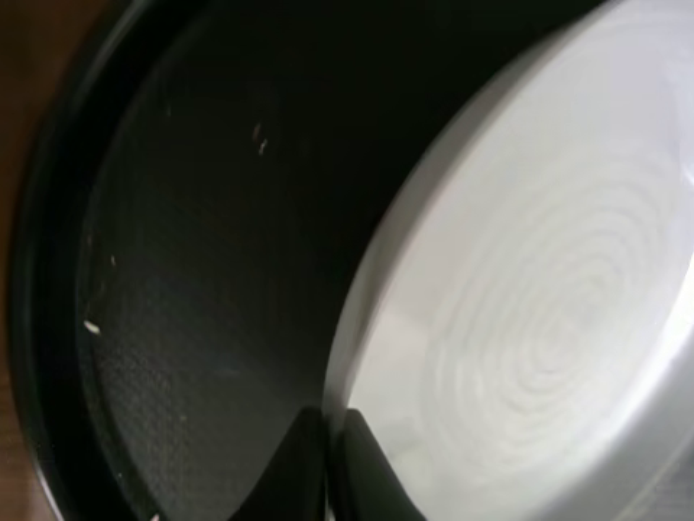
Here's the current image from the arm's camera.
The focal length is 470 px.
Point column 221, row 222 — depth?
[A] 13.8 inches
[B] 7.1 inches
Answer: [B] 7.1 inches
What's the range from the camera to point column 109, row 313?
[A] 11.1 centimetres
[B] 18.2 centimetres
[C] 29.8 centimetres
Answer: [B] 18.2 centimetres
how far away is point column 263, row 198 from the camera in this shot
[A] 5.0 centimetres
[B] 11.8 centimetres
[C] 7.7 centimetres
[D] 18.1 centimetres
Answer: [D] 18.1 centimetres
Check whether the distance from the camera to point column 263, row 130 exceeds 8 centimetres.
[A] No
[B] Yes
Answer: [B] Yes
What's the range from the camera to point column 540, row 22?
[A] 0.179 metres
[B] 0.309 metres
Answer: [A] 0.179 metres
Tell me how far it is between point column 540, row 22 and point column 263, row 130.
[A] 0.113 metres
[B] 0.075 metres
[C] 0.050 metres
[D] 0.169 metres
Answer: [A] 0.113 metres
